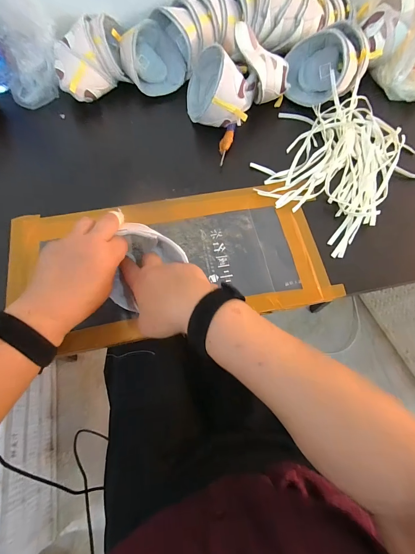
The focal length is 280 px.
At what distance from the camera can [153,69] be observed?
0.54 meters

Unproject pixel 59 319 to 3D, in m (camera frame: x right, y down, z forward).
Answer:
(-0.143, 0.041, 0.266)

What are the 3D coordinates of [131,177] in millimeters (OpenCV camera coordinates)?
(-177, -232, 642)

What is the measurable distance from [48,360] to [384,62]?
2.513ft

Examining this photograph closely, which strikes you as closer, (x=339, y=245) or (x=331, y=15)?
(x=339, y=245)

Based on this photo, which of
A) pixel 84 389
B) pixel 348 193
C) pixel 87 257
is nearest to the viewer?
pixel 87 257

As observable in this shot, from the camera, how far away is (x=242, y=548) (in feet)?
0.67

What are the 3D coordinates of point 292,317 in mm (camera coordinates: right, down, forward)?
(360, 174, 1172)

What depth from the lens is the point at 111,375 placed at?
1.664ft

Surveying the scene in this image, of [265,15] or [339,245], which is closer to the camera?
[339,245]

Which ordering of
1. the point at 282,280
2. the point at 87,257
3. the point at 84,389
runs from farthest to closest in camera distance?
the point at 84,389
the point at 282,280
the point at 87,257

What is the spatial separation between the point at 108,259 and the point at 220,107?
1.074 feet

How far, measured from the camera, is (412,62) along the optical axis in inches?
20.35

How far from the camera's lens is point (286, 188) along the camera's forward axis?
0.44 metres

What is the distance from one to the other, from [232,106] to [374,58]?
0.31 metres

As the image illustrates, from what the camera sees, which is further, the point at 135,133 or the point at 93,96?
the point at 135,133

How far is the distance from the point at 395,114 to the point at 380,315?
842 mm

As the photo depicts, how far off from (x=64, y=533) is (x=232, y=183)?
1.13m

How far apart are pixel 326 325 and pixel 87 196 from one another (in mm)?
979

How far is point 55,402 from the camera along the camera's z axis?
38.41 inches

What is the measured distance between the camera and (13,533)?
681 millimetres

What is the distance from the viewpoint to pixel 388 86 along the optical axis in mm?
529

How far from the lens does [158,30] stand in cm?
53.3
